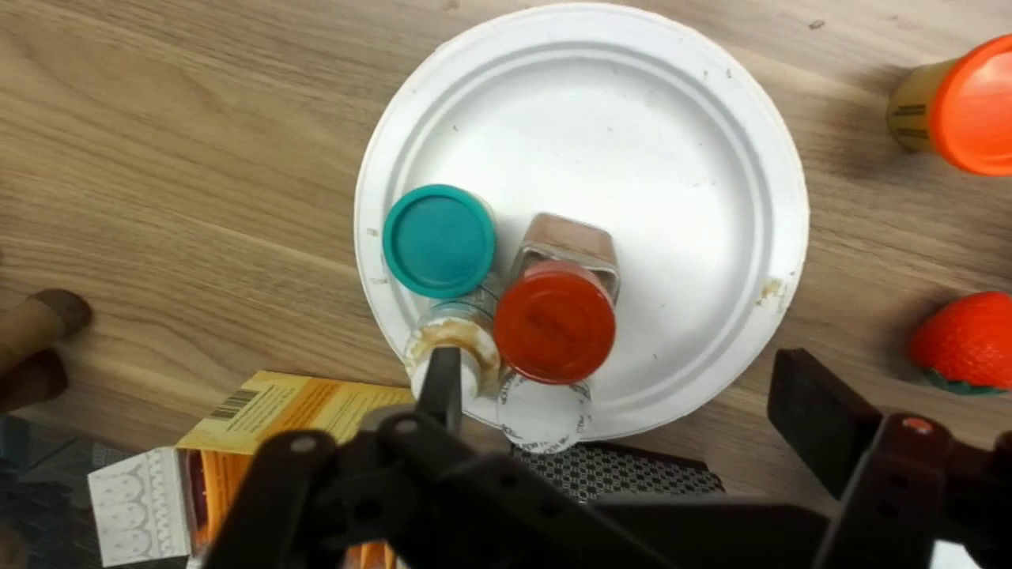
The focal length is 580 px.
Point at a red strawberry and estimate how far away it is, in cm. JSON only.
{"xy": [968, 341], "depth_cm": 25.9}
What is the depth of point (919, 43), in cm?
25.9
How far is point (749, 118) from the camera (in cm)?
25.7
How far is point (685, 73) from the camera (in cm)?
25.5
